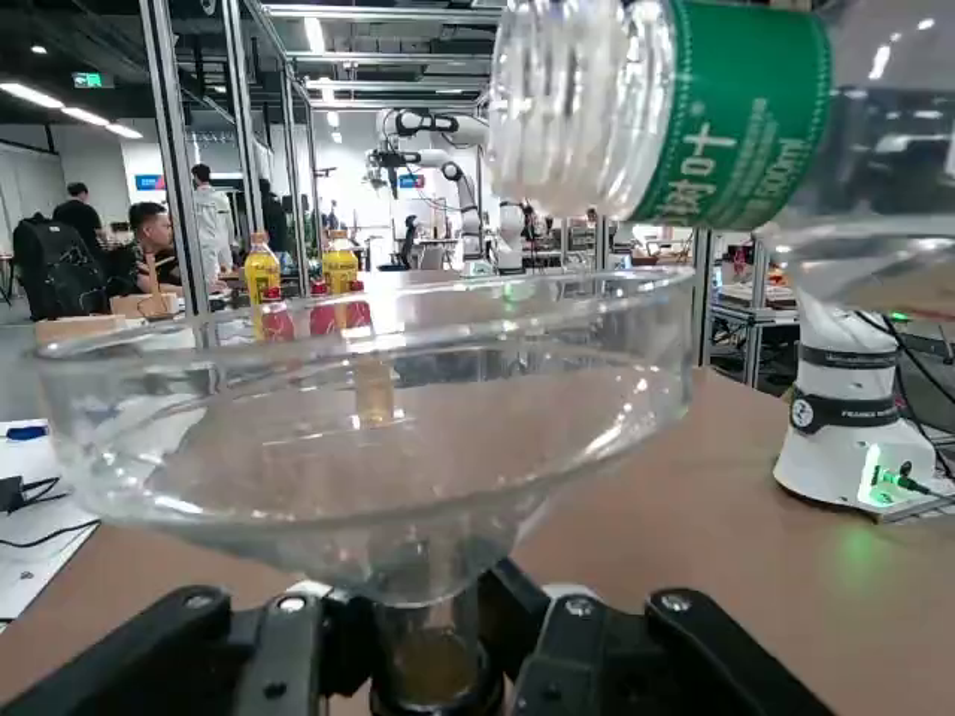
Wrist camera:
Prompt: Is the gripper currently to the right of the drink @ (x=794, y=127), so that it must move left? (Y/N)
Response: N

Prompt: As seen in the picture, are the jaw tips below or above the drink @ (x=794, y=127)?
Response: below

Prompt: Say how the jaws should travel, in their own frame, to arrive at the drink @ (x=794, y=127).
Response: 3.5 inches right; 4.4 inches up; 0.4 inches forward

